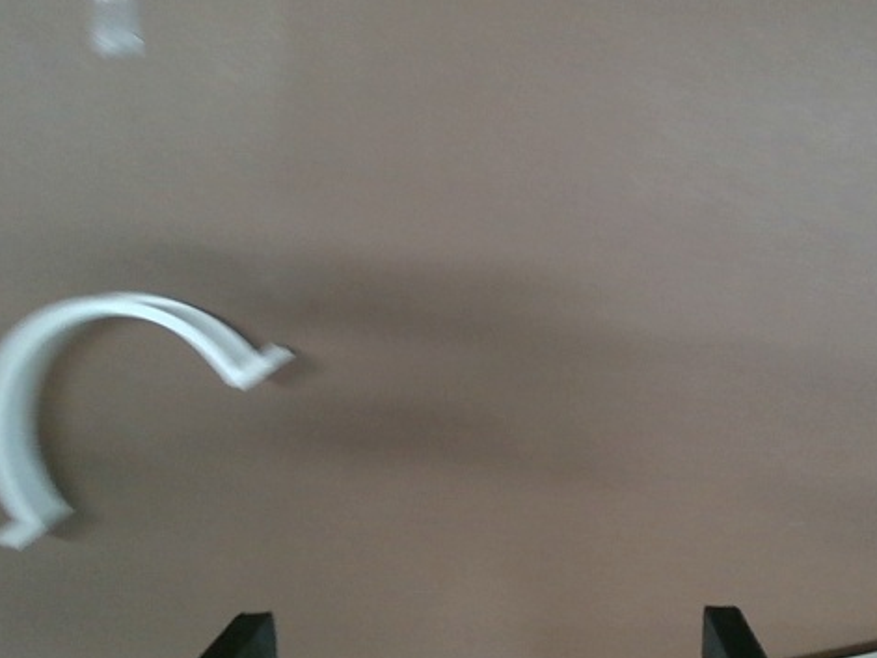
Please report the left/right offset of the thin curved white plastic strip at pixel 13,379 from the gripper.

28.1 centimetres left

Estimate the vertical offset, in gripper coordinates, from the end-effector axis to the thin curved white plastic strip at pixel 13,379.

2.6 centimetres up

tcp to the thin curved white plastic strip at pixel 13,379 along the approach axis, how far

23.5 centimetres

